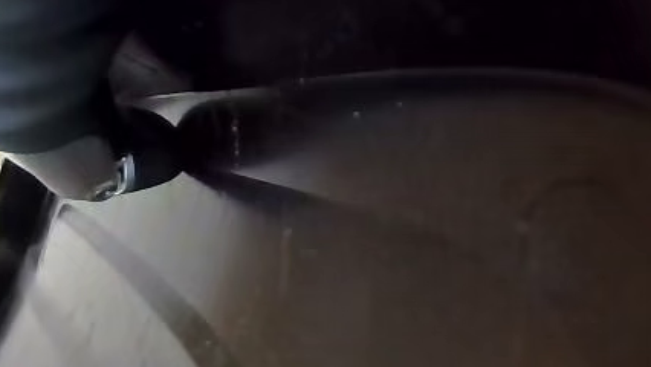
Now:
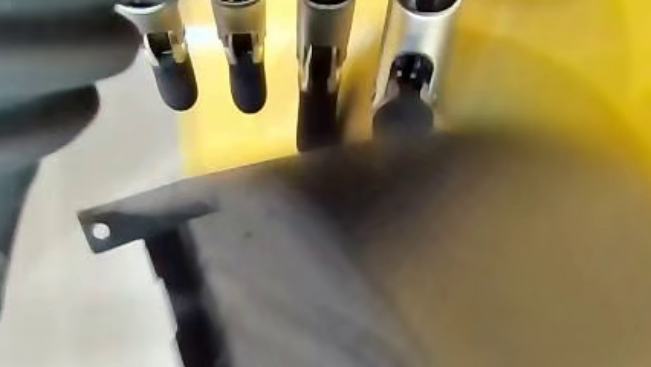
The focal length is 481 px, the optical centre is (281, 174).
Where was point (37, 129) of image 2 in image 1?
on the gripper
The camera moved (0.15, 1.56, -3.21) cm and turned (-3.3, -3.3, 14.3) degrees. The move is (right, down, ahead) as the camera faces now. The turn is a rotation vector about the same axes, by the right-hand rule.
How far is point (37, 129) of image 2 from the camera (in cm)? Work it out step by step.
In image 1: it moves with the camera, so can't triangulate
Depth by eye ≈ 7.1 cm
